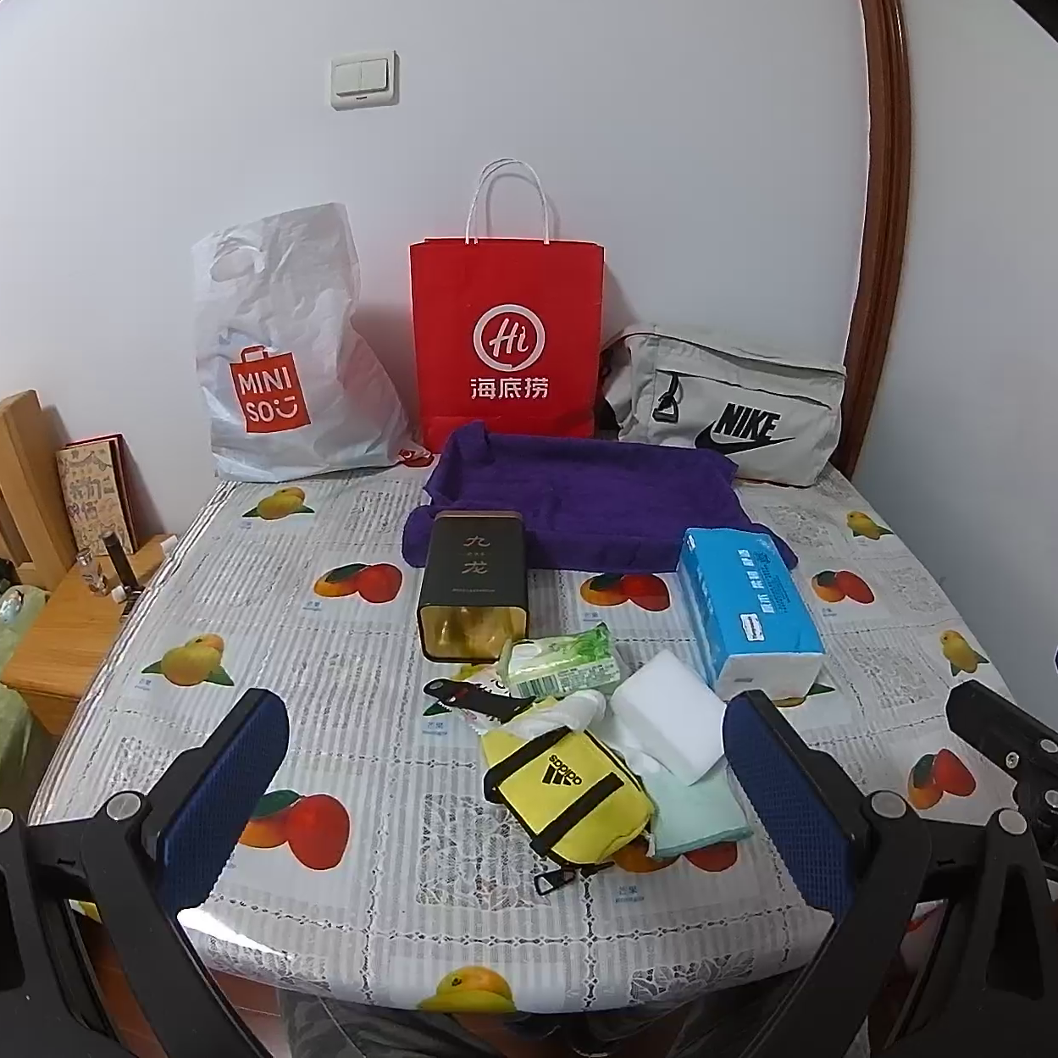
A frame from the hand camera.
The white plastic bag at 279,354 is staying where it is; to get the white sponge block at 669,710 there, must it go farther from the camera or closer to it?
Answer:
farther
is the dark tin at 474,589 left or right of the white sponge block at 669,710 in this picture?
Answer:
left
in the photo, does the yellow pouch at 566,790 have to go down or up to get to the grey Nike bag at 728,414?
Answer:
up
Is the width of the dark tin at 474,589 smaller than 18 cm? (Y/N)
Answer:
Y
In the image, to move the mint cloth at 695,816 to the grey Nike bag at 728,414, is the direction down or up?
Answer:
up
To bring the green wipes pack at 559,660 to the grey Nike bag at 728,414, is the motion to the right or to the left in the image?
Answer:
right
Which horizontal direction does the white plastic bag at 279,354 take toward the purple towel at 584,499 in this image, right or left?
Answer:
right
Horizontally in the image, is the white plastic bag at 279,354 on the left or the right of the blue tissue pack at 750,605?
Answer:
left
